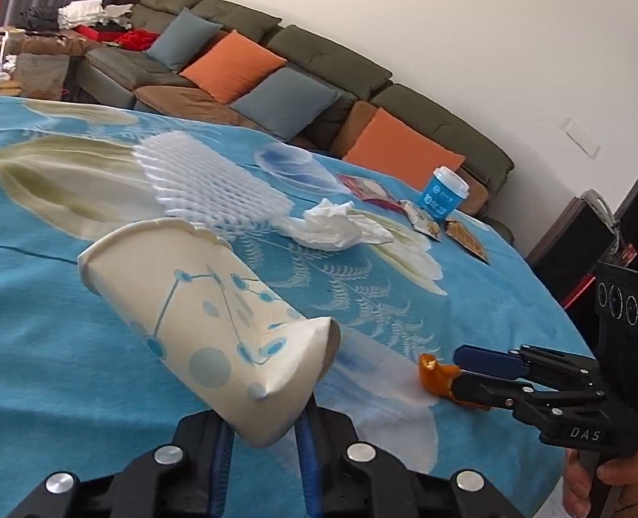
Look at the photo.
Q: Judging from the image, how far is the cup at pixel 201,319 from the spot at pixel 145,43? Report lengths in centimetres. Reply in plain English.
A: The Euclidean distance from the cup at pixel 201,319 to the spot at pixel 145,43 measures 248.5 centimetres.
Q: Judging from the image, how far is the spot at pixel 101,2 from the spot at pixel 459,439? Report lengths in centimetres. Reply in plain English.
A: The Euclidean distance from the spot at pixel 101,2 to the spot at pixel 459,439 measures 328.4 centimetres.
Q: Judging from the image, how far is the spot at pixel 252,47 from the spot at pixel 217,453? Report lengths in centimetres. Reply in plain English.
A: The Euclidean distance from the spot at pixel 252,47 to the spot at pixel 217,453 measures 194.2 centimetres.
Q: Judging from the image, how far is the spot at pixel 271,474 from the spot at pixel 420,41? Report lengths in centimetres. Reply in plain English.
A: The Euclidean distance from the spot at pixel 271,474 to the spot at pixel 420,41 measures 196.6 centimetres.
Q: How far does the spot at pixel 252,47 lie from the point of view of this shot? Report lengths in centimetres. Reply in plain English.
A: The spot at pixel 252,47 lies at roughly 161.9 centimetres from the camera.
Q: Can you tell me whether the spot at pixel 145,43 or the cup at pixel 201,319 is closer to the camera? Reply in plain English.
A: Looking at the spot at pixel 145,43 and the cup at pixel 201,319, what sits nearer the lens is the cup at pixel 201,319.
